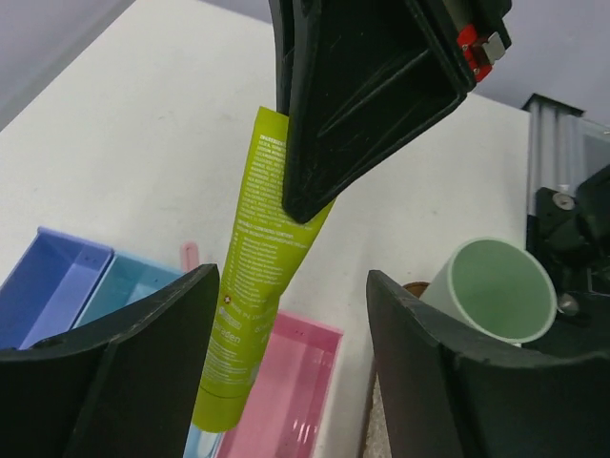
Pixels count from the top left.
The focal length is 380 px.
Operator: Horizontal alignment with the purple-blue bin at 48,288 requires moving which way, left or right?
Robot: left
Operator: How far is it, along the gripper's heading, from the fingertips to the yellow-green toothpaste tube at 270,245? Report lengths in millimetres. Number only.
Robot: 12
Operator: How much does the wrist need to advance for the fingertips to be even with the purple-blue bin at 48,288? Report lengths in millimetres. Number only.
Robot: 111
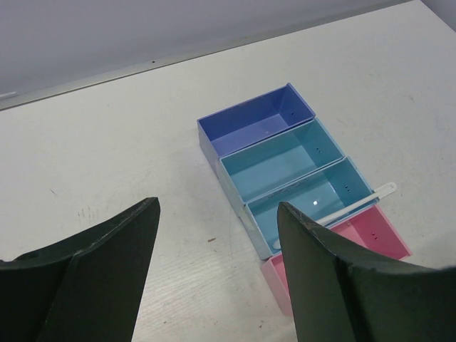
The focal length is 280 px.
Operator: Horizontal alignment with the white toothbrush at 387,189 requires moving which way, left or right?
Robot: right
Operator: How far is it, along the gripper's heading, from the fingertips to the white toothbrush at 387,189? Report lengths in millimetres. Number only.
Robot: 138
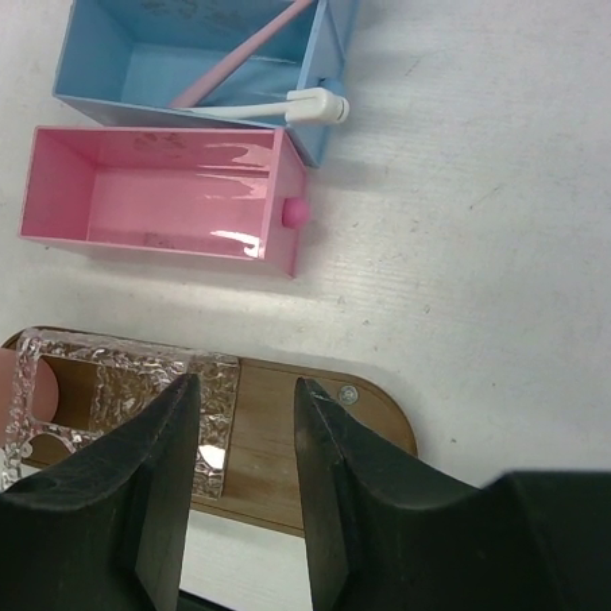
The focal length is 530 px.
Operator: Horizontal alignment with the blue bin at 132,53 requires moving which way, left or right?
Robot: left
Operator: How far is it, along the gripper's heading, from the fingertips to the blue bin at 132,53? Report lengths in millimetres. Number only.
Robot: 329
